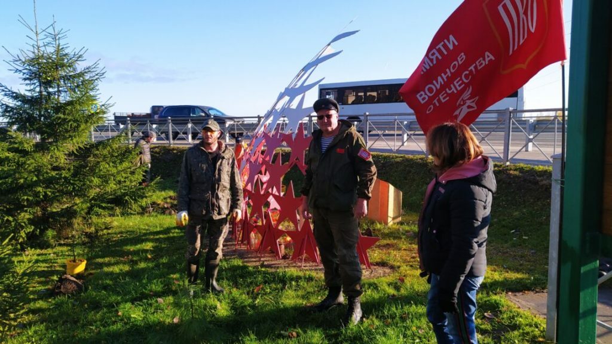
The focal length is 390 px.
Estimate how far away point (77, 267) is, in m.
4.922
